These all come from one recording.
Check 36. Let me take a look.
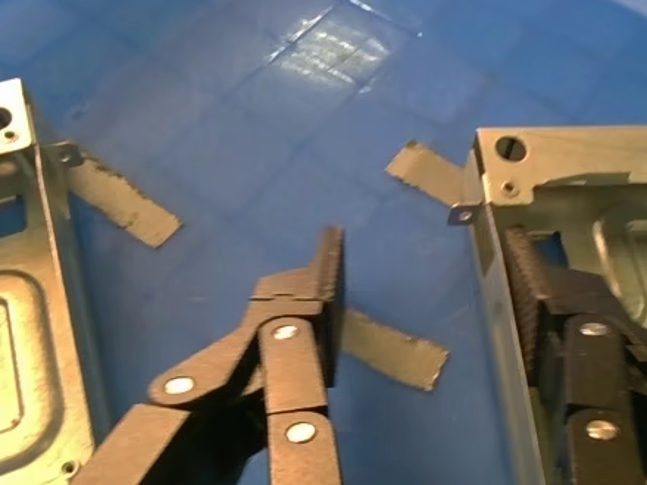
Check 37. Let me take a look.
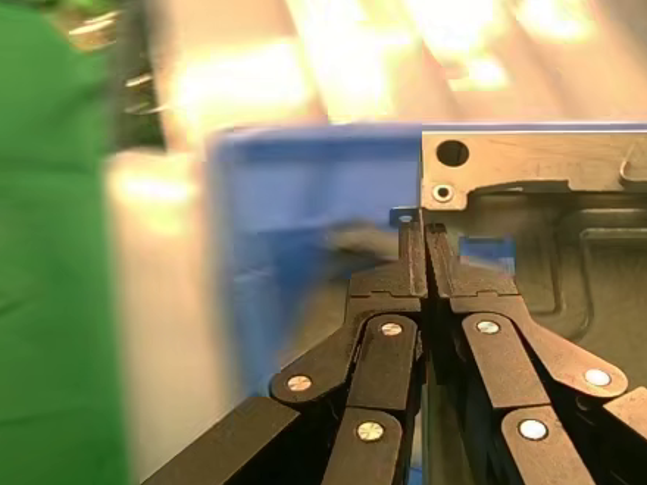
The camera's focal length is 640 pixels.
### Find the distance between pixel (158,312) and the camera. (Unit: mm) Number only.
607

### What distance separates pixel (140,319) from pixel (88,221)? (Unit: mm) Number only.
117

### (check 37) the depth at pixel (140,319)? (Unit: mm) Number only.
597

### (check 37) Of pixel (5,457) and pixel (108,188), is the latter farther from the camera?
yes

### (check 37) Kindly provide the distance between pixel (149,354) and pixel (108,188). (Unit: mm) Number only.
190

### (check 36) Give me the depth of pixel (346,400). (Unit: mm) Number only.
208

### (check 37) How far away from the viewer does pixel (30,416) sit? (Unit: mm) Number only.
516

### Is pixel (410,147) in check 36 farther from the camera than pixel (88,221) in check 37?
no

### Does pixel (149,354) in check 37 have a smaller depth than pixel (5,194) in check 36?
no

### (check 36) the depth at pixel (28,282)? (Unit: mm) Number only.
217

